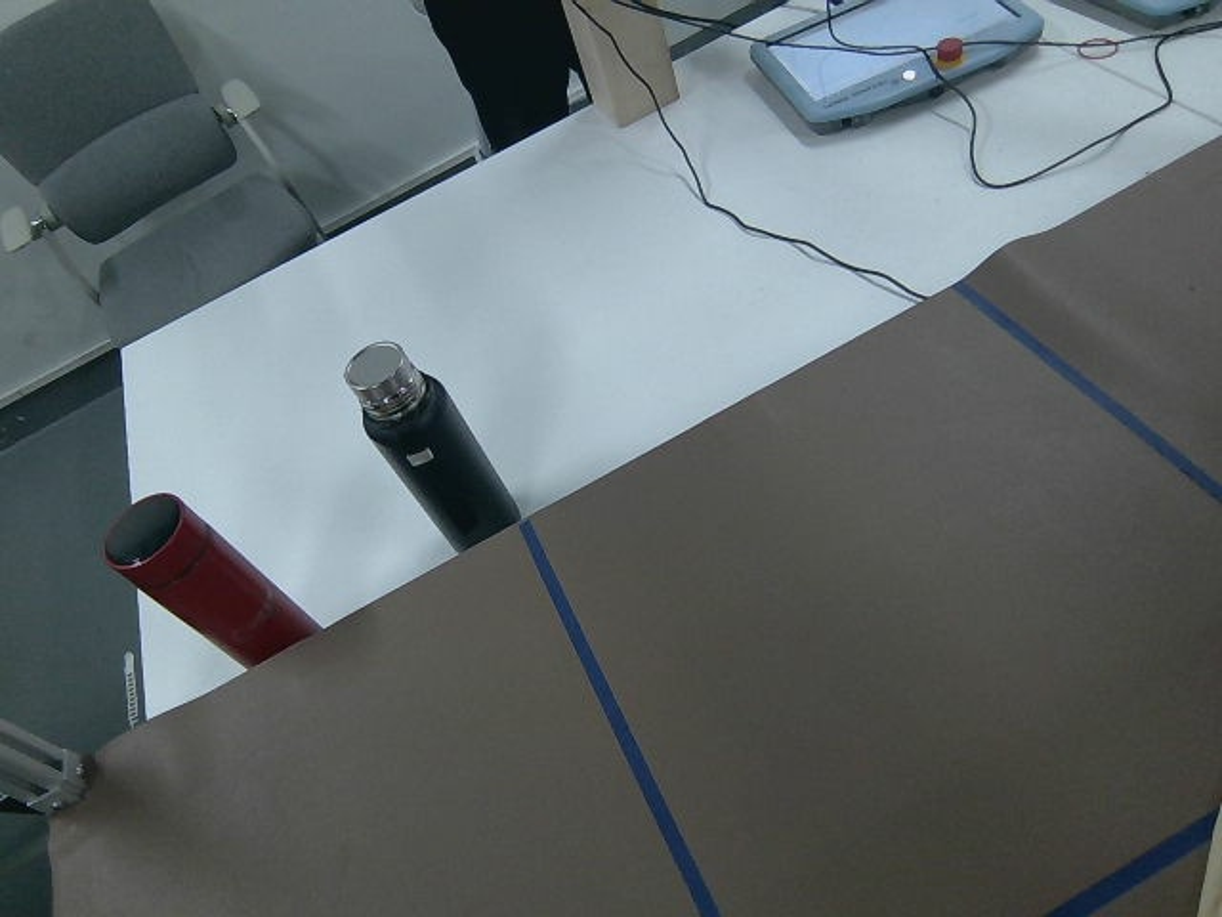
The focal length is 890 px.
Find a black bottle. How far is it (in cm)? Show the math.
Pixel: (417, 428)
Endpoints: (391, 467), (463, 420)
Size in the image = sqrt((463 - 391)^2 + (467 - 420)^2) = 86 px
True size ≈ 6.7 cm
Depth = focal length * true size / size in the image = 890 * 6.7 / 86 = 69.3 cm
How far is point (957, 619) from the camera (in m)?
0.56
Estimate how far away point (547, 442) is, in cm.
88.1
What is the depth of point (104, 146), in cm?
189.4
